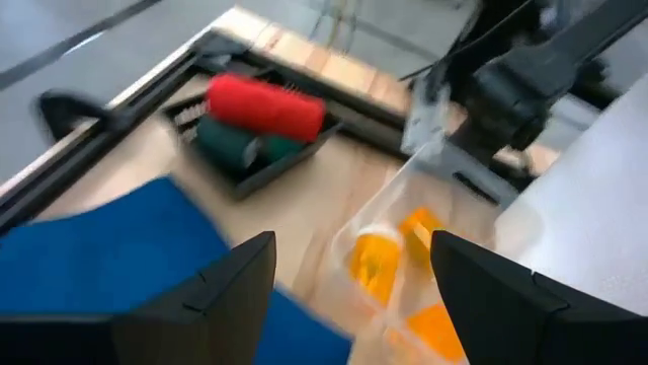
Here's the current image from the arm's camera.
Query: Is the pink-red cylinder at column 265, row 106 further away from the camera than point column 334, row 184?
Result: no
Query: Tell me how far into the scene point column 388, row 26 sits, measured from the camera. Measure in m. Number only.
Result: 2.539
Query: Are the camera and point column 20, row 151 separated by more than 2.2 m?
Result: no
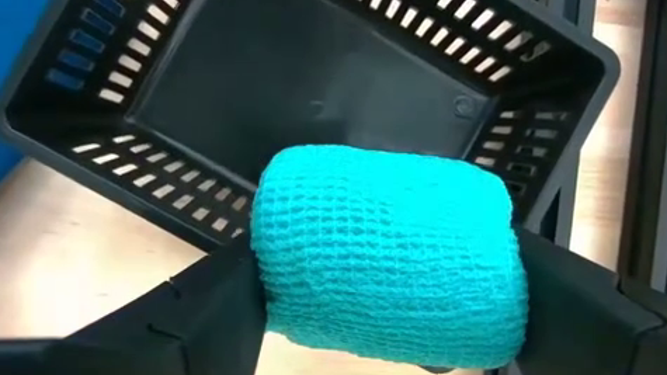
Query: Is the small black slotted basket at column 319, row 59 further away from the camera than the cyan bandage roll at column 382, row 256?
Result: yes
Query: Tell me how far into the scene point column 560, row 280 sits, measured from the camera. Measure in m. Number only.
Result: 0.073
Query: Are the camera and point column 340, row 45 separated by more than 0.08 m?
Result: yes
